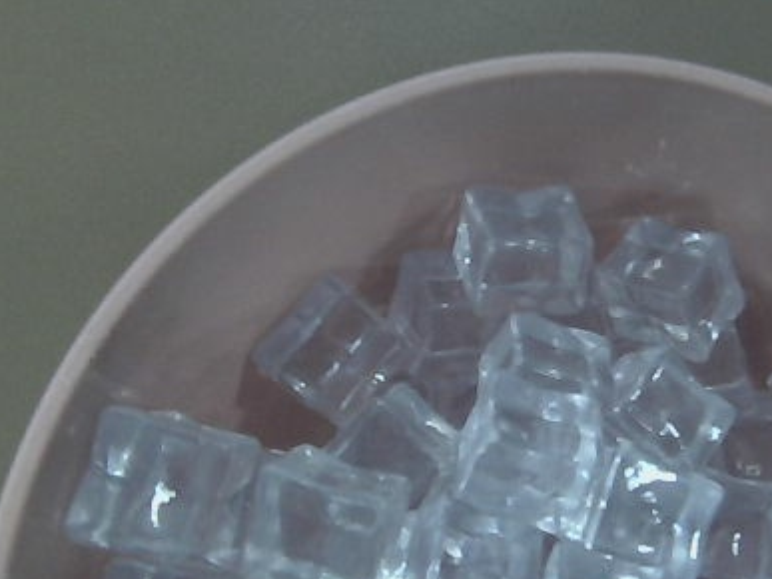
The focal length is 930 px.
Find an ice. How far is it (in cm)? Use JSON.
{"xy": [523, 240], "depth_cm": 19.2}
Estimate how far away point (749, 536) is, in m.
0.19
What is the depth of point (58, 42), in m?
0.24
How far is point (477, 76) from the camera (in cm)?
15.6
